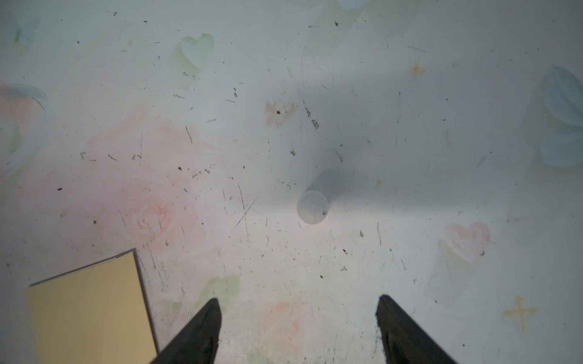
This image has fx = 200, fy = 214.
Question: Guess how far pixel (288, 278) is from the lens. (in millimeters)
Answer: 181 millimetres

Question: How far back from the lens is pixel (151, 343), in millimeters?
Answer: 183 millimetres

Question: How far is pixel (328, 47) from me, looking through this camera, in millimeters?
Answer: 193 millimetres

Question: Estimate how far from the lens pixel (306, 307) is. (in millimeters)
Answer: 179 millimetres

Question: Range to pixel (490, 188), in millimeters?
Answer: 176 millimetres

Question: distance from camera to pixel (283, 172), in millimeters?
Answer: 188 millimetres

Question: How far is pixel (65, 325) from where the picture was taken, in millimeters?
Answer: 189 millimetres

